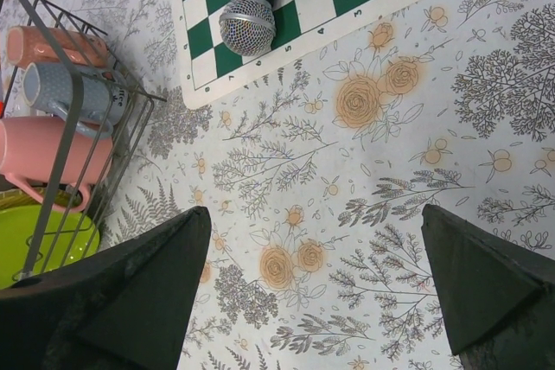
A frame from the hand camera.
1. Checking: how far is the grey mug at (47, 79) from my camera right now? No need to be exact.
around 386 mm
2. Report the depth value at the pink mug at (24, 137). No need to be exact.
around 395 mm
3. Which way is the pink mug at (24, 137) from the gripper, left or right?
left
